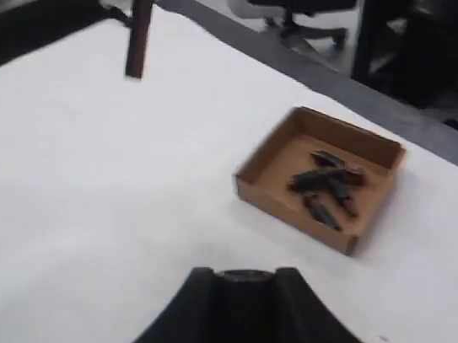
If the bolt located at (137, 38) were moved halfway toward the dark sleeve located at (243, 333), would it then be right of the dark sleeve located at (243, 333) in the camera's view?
no
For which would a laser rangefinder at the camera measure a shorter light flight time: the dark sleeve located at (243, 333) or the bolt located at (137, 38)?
the dark sleeve
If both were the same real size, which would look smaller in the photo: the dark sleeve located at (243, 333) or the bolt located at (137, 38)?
the bolt
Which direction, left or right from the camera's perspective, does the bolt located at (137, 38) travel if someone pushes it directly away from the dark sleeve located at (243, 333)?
left
